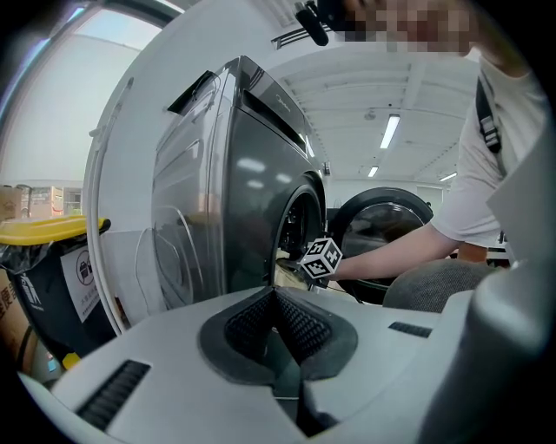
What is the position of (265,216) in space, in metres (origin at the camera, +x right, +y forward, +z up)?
(-0.018, 0.192, 0.010)

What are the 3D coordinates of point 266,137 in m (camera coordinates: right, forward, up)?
(-0.016, 0.168, 0.123)

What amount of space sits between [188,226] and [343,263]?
14.85 inches

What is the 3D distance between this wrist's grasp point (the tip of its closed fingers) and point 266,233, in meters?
0.099

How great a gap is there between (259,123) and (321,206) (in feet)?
1.390

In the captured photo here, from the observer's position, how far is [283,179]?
0.714ft

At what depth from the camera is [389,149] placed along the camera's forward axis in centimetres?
260.4

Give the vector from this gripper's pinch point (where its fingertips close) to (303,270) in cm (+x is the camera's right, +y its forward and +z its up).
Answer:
(6.7, 24.8, -8.4)

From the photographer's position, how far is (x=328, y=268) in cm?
29.5

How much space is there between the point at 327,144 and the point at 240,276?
13.422 feet

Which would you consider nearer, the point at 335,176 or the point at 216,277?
the point at 216,277

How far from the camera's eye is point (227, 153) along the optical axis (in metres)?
0.127

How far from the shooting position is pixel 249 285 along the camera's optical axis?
0.176m

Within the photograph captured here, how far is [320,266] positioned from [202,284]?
0.828 feet

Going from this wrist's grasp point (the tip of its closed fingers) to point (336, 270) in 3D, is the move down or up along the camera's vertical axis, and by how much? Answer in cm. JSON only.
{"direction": "down", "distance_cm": 8.4}

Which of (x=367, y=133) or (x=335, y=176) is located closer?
(x=367, y=133)

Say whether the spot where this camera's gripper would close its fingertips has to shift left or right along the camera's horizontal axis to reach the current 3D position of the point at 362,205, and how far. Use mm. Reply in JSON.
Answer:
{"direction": "right", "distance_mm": 312}

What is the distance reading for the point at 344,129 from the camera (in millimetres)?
2436

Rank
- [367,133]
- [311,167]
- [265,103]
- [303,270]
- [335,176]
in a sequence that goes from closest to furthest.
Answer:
1. [265,103]
2. [311,167]
3. [303,270]
4. [367,133]
5. [335,176]

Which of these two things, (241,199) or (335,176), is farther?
(335,176)

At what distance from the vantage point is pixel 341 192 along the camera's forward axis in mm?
5044

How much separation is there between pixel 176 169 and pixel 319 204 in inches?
18.04

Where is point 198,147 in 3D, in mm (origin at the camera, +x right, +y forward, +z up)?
(-112, 155, 107)

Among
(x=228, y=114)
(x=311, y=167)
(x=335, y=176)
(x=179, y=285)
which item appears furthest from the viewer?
(x=335, y=176)

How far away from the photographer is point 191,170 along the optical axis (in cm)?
16.5

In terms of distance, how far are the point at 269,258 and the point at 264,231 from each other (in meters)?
0.050

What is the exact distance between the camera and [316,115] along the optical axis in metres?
2.166
